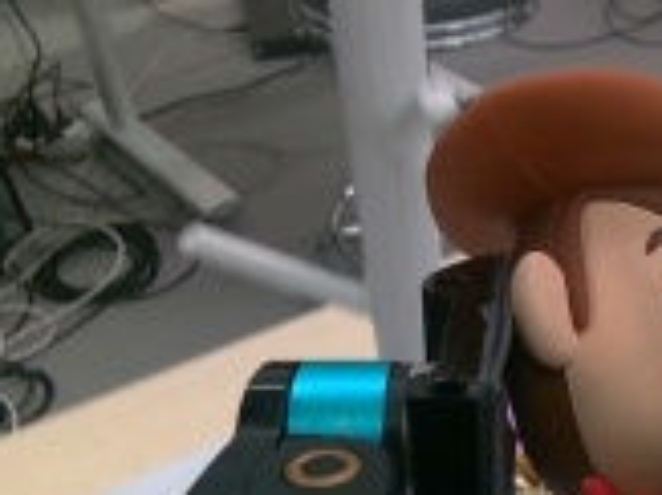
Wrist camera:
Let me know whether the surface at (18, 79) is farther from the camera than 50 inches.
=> yes
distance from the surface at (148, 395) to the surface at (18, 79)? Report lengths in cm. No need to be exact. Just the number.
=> 193
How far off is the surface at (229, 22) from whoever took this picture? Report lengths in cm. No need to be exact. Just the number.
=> 239
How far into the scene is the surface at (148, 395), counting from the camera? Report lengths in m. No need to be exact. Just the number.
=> 0.44
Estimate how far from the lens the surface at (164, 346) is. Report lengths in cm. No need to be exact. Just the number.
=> 142
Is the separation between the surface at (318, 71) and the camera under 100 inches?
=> yes
